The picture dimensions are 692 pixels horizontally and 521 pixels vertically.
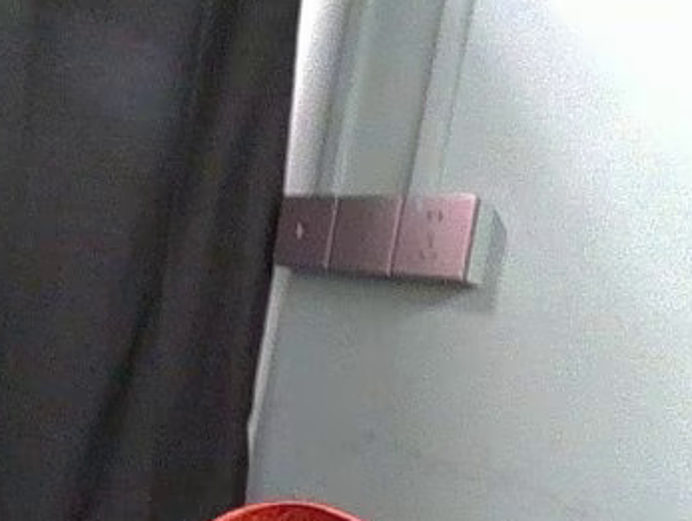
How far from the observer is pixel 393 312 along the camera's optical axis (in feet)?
2.946

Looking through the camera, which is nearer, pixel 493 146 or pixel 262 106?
pixel 493 146

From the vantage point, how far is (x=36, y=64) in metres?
0.837

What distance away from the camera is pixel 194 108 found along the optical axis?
0.960m

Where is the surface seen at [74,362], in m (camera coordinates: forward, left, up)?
(0.855, 0.307, -0.114)

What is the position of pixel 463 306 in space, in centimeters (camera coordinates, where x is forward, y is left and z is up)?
(84.7, -12.0, -5.0)

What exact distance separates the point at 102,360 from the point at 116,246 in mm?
132

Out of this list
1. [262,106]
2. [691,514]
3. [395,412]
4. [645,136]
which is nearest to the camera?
[691,514]

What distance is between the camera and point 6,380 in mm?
821

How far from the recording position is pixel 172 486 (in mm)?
948

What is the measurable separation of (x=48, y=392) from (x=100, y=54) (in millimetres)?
385

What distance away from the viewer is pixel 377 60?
3.319 ft

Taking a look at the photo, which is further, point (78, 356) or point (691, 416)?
point (78, 356)

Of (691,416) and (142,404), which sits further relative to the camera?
(142,404)

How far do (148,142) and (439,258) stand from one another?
0.358 meters

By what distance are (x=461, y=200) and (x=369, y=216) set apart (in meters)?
0.115

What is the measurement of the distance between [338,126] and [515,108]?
255 millimetres

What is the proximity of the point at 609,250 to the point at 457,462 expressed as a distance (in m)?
0.254

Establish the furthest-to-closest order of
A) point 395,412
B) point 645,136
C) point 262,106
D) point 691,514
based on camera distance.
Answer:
point 262,106, point 395,412, point 645,136, point 691,514

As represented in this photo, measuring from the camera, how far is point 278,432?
0.969m

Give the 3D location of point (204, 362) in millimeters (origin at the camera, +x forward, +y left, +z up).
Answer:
(966, 177, -127)

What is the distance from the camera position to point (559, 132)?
825 mm

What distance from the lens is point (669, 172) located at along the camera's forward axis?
759mm
